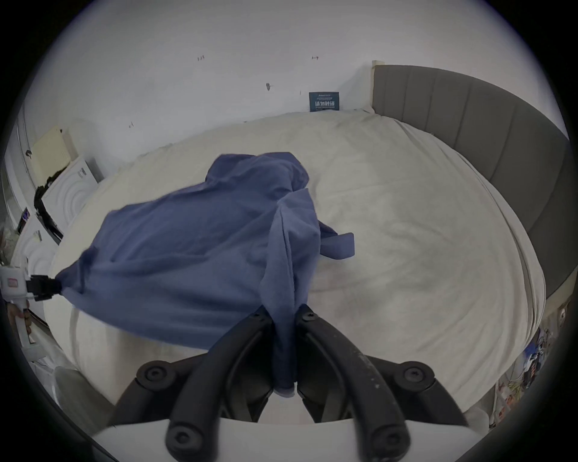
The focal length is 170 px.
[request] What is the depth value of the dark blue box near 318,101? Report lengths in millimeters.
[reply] The z-distance from the camera to the dark blue box near 318,101 is 790mm.
